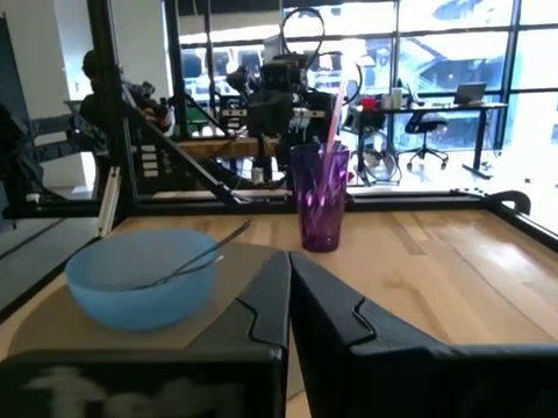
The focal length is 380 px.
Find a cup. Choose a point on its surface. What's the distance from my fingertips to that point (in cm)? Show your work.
Where the fingertips would meet: at (296, 270), depth ≈ 10.9 cm
Cup: at (320, 168), depth ≈ 54.3 cm
Forward = object depth − fingertip depth = 54.3 − 10.9 = 43.4 cm
Right of the fingertips ≈ 7.7 cm
Down from the fingertips ≈ -7.2 cm
Straight-line distance = √(forward² + right² + down²) = √(43.4² + 7.7² + (-7.2)²) = 44.7 cm
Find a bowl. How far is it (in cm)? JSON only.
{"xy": [128, 260], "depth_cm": 49.2}
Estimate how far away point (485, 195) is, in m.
0.732
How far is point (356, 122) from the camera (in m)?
4.065
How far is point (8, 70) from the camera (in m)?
3.436
